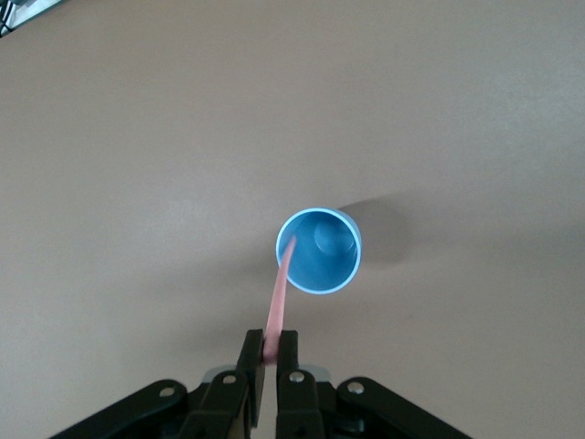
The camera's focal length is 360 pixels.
(1) Could you figure out which of pixel column 378, row 58 and pixel column 259, row 294 is farther away? Use a full sentence.
Solution: Between pixel column 259, row 294 and pixel column 378, row 58, the one that lies farther from the camera is pixel column 259, row 294.
(2) Camera-wise, pixel column 430, row 96 or pixel column 51, row 102, which is closer? Use a full sentence.
Solution: Out of pixel column 430, row 96 and pixel column 51, row 102, closest to the camera is pixel column 430, row 96.
(3) Which one is less deep in the scene, pixel column 167, row 263 or pixel column 313, row 242? Use a full sentence.
Solution: Of pixel column 313, row 242 and pixel column 167, row 263, the one nearer the lens is pixel column 313, row 242.
(4) Estimate depth: pixel column 200, row 235. Use a full sentence.
Solution: Pixel column 200, row 235 is at a depth of 18.6 inches.
(5) Estimate how far pixel column 378, row 58 lies from pixel column 259, row 294 in the physical scene. Use a full sentence.
Solution: The actual distance between pixel column 259, row 294 and pixel column 378, row 58 is close to 12.4 inches.
(6) how far is pixel column 430, row 96 from pixel column 167, row 263 in real life
Use a full sentence.
Solution: The Euclidean distance from pixel column 167, row 263 to pixel column 430, row 96 measures 15.5 inches.
